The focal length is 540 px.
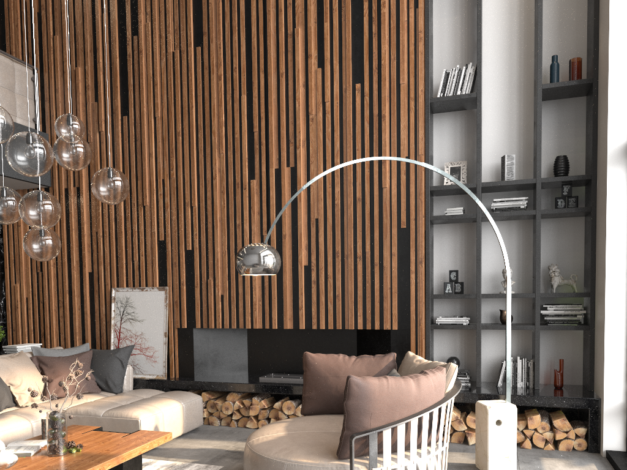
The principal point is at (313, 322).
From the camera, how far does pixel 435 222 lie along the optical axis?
5.24 meters

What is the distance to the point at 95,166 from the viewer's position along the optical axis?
6020 mm

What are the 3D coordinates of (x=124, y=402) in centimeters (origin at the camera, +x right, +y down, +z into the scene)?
(-174, 74, 495)

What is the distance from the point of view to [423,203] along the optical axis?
5.04 metres

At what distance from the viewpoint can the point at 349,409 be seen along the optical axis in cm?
302

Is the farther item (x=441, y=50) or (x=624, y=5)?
(x=441, y=50)

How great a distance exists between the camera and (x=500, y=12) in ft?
16.7

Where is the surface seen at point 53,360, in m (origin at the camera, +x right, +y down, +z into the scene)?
(-2.57, 0.38, 5.30)

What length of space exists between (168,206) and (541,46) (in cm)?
390

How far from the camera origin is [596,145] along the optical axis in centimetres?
461

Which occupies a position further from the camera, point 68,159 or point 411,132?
point 411,132

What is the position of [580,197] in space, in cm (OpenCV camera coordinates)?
(248, -115, 497)

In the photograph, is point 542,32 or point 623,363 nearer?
point 623,363

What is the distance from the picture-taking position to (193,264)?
5733 mm

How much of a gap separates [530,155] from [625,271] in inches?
59.7

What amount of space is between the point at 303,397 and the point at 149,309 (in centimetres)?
248

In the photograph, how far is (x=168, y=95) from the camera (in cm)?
571

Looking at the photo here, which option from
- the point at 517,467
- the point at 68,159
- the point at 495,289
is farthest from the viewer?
the point at 495,289

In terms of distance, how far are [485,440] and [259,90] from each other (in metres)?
3.95

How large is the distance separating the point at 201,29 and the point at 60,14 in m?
1.86

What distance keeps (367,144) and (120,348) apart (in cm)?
325

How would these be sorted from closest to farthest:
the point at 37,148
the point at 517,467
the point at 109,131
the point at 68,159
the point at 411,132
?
1. the point at 37,148
2. the point at 68,159
3. the point at 517,467
4. the point at 411,132
5. the point at 109,131

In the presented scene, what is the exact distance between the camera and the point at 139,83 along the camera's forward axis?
19.1 feet
